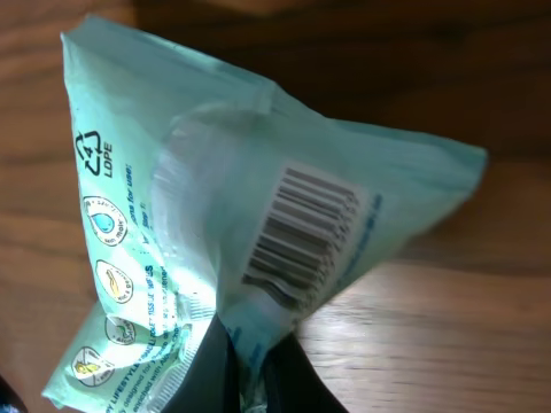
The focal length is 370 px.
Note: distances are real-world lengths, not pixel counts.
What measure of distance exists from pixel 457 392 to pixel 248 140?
0.097 metres

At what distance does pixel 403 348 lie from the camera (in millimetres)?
111

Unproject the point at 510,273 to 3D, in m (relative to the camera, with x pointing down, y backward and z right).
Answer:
(0.016, -0.096, 0.057)

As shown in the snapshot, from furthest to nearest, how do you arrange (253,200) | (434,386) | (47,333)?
(47,333), (434,386), (253,200)

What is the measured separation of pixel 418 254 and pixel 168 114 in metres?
0.071

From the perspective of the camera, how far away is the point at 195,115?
0.260ft

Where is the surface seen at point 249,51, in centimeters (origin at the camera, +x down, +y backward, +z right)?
(-3.6, -8.6, -0.6)

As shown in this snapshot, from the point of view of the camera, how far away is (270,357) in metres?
0.067

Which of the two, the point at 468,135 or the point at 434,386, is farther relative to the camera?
the point at 434,386

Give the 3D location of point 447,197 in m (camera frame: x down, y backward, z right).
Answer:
(-0.002, -0.086, 0.038)

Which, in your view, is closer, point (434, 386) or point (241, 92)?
point (241, 92)

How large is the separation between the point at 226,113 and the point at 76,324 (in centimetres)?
10.9

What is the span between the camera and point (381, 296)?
0.346 ft

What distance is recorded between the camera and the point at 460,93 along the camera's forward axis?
0.082 m

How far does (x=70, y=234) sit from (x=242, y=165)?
0.252 feet

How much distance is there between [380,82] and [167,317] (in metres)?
0.084

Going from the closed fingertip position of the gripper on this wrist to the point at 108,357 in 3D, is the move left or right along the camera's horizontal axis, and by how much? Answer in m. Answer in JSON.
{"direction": "left", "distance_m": 0.044}

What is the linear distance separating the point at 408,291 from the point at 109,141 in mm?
86

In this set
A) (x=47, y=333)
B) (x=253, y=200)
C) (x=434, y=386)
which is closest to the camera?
(x=253, y=200)

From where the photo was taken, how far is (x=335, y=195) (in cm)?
7.6

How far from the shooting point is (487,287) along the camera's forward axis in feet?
0.324

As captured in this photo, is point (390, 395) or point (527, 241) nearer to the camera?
point (527, 241)

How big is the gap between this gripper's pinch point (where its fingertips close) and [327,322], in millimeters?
30

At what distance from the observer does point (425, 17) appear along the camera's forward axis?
0.256 feet

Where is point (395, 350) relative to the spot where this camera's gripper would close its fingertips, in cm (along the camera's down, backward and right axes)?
(0.7, -1.7, 4.4)

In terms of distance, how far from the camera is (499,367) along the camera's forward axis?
107 mm

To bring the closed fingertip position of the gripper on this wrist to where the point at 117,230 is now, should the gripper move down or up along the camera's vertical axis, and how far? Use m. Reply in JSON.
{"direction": "up", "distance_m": 0.028}
